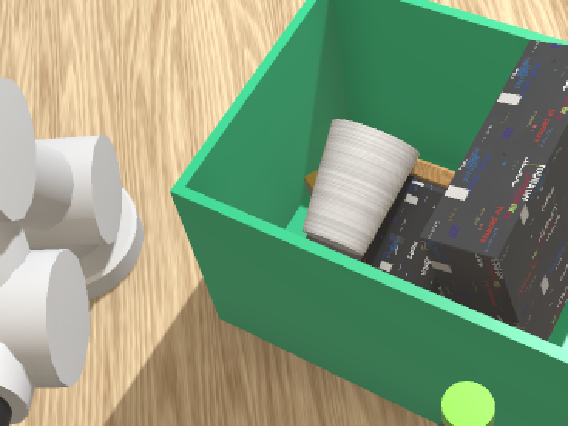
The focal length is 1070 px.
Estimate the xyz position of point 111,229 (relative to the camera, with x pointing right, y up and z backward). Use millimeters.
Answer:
(-164, -15, -1014)

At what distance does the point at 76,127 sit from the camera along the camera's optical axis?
1.18 meters

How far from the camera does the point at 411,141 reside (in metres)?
1.09

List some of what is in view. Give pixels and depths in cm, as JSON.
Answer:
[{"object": "box", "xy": [531, 190], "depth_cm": 75.8}, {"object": "cup", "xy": [357, 184], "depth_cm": 83.9}]

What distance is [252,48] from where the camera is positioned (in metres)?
1.21

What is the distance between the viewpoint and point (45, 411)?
1.00 metres

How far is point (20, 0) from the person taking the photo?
4.279ft

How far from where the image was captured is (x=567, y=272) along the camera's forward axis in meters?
0.86

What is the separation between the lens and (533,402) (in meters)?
0.81

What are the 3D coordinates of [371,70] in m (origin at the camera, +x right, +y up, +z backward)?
(0.082, 0.136, -1.026)

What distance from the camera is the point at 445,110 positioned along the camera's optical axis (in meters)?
1.02
